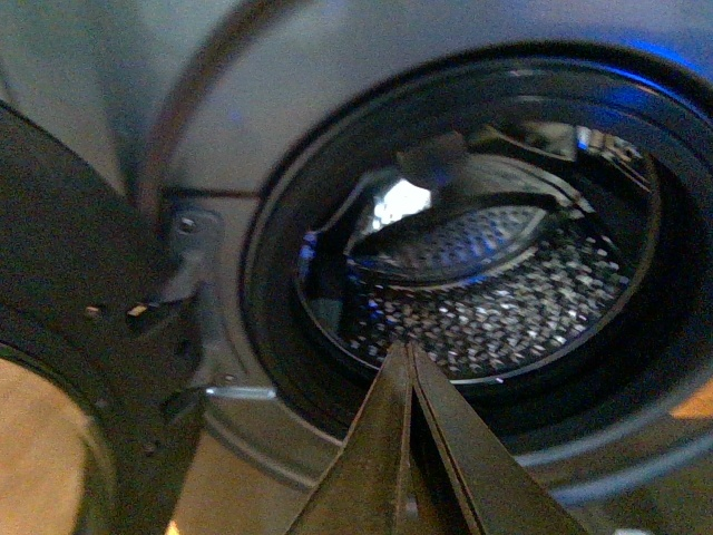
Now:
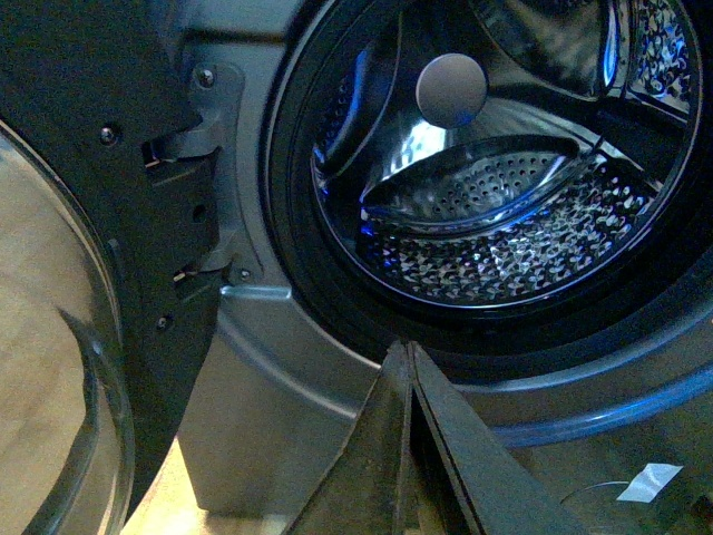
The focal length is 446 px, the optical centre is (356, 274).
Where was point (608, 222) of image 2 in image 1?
[587, 282]
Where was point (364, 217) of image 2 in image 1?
[351, 266]
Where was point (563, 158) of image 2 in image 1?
[543, 212]
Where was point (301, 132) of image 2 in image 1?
[277, 264]
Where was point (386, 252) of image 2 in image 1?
[372, 303]
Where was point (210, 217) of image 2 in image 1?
[193, 346]
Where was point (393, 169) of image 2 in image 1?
[378, 225]
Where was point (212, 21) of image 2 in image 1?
[189, 183]
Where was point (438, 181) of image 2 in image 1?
[422, 233]
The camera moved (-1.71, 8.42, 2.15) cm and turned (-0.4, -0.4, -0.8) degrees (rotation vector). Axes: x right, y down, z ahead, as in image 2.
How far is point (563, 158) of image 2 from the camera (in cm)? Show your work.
In image 1: (543, 212)
Lens distortion: small
Without the rotation = (543, 212) rotated by (0.4, 0.4, 0.8) degrees = (548, 211)
Shift in y = 211 - 158 = 53 px
Pixels from centre = 211 - 274 = -63 px
Depth = (focal length × move down - pixels from centre × move ahead) / shift = (446 × 8.42 - (-63) × 2.15) / 53 = (3755.32 - (-135.45)) / 53 = 3890.77 / 53 = 73.4 cm
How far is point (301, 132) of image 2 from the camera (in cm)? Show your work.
In image 1: (277, 264)
Lens distortion: small
Without the rotation = (277, 264) rotated by (0.4, 0.4, 0.8) degrees = (280, 260)
Shift in y = 260 - 132 = 128 px
Pixels from centre = 260 - 274 = -14 px
Depth = (focal length × move down - pixels from centre × move ahead) / shift = (446 × 8.42 - (-14) × 2.15) / 128 = (3755.32 - (-30.1)) / 128 = 3785.42 / 128 = 29.6 cm
